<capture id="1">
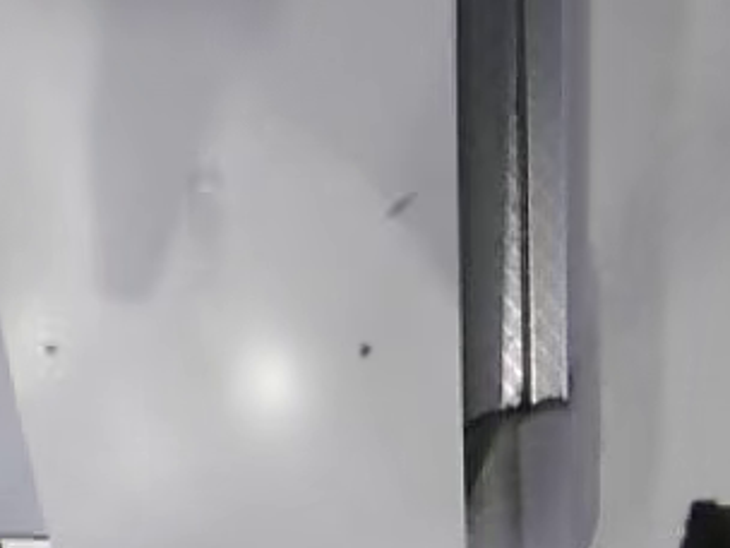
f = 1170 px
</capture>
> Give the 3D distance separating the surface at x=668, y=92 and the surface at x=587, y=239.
Approximately 0.026 m.
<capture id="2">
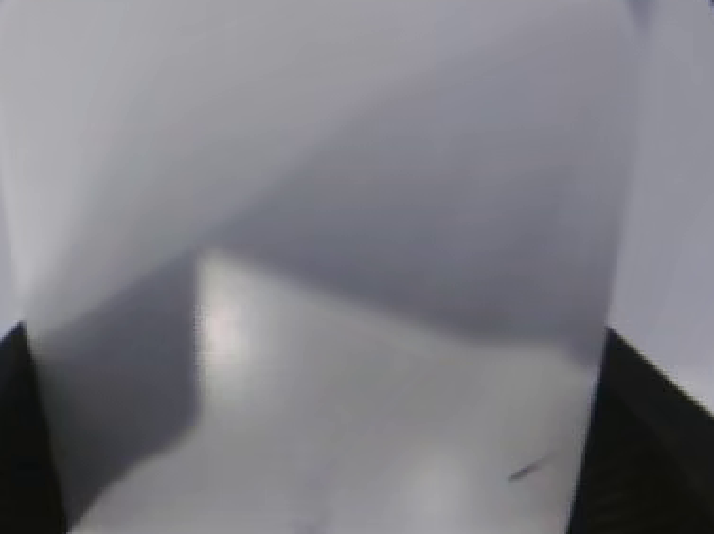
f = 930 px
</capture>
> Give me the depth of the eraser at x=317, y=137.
Approximately 0.086 m.
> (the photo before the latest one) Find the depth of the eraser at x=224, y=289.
Approximately 0.151 m.
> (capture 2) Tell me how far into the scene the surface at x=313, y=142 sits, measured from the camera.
Approximately 0.086 m.
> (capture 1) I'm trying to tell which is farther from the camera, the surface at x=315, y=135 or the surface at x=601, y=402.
The surface at x=601, y=402.
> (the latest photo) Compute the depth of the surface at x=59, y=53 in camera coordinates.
Approximately 0.084 m.
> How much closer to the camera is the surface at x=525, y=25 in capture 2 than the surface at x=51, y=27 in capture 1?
0.063 m.
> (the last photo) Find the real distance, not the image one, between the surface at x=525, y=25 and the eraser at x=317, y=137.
Approximately 0.021 m.
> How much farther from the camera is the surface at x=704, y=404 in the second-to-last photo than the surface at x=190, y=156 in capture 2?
0.110 m.
